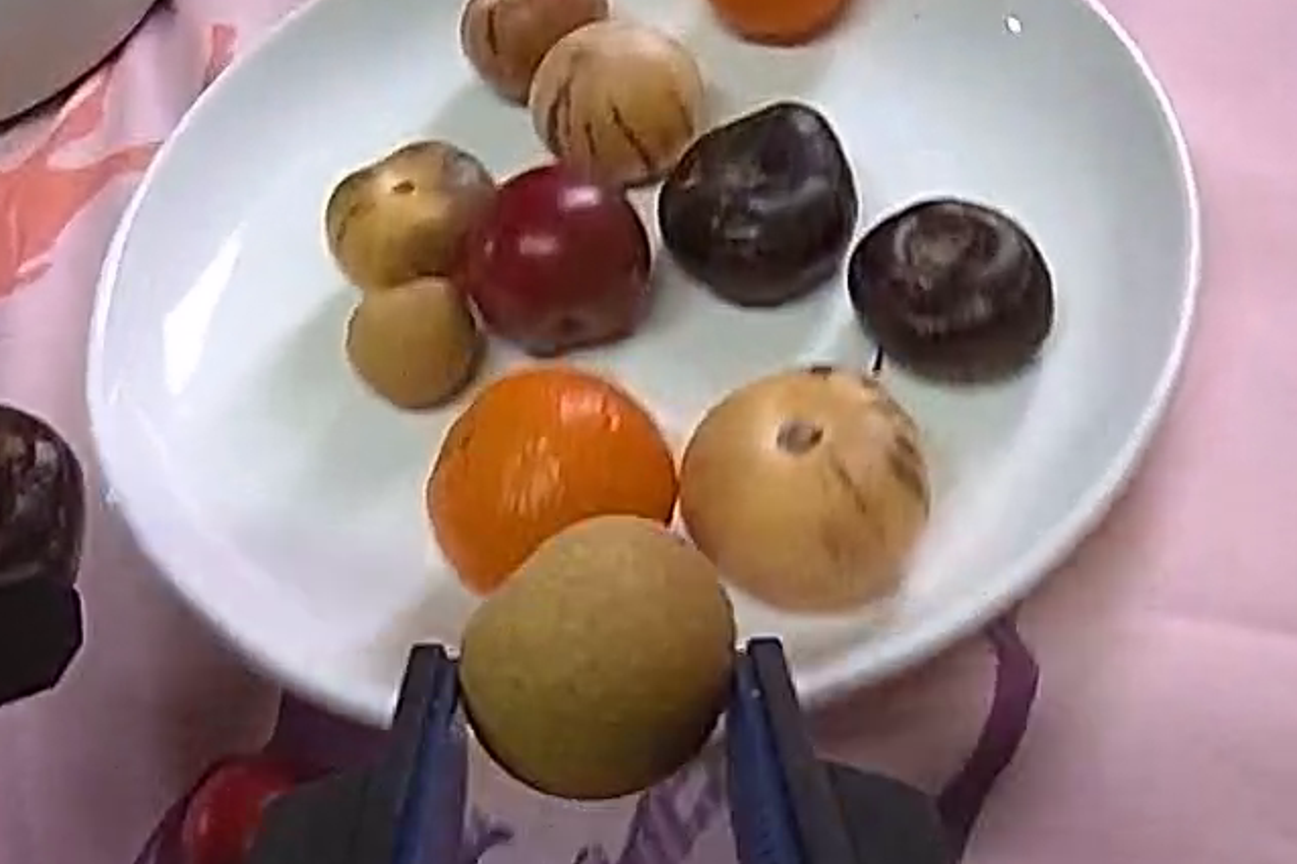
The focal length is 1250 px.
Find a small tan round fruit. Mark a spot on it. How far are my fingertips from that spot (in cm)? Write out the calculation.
Where the fingertips would meet: at (615, 713), depth ≈ 12.9 cm
Small tan round fruit: at (596, 680), depth ≈ 10.8 cm
Ahead = object depth - fingertip depth = 10.8 - 12.9 = -2.1 cm
Right of the fingertips ≈ -0.2 cm
Down from the fingertips ≈ -0.9 cm
Straight-line distance = √(ahead² + right² + down²) = √((-2.1)² + (-0.2)² + (-0.9)²) = 2.3 cm
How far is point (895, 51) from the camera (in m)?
0.318
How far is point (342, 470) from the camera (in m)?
0.278
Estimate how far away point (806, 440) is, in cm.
22.0
